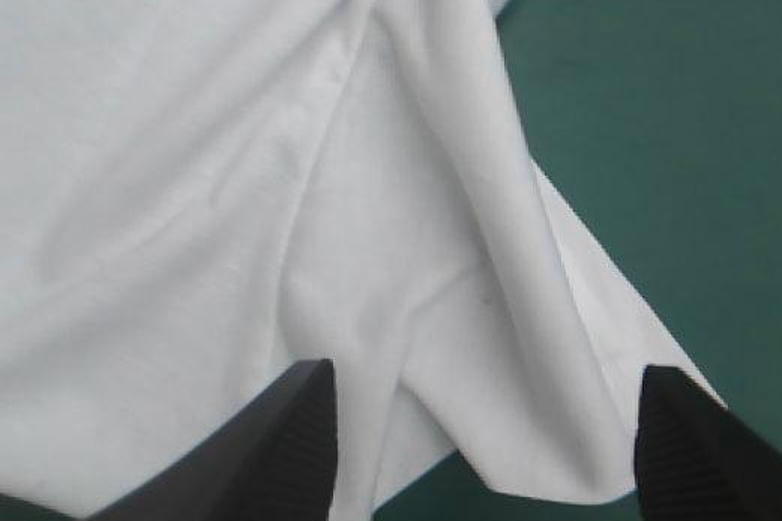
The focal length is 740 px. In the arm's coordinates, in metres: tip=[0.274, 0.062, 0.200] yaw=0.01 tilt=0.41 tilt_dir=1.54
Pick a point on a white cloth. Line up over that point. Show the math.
White cloth: pixel (264, 165)
Spot straight below the gripper: (476, 338)
Gap right in the picture ≈ -0.069 m
Gap up in the picture ≈ 0.055 m
Picture right, in the arm's axes = (cos(yaw), sin(yaw)) = (cos(0.01), sin(0.01)) = (1.000, 0.010)
Picture up, in the arm's axes = (-sin(yaw), cos(yaw)) = (-0.010, 1.000)
Move = gap right · picture right + gap up · picture up = -0.069 · (1.000, 0.010) + 0.055 · (-0.010, 1.000) = (-0.070, 0.054) m
Target = tip + move = (0.274, 0.062) + (-0.070, 0.054) = (0.204, 0.116) m
Length of the move = √((-0.070)² + 0.054²) = 0.088 m
Lined up already (within 0.02 m)? 0.088 ≥ 0.02, so no
